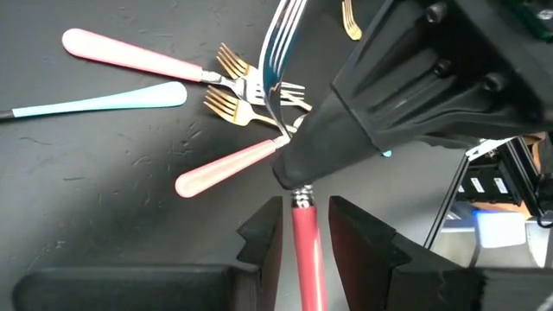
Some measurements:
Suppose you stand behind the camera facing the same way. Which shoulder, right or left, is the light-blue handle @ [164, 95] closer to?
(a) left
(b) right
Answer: (a)
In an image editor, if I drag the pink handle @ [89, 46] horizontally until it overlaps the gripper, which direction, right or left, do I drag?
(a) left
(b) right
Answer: (b)
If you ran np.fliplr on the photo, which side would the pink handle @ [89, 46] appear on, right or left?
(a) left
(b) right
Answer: (b)
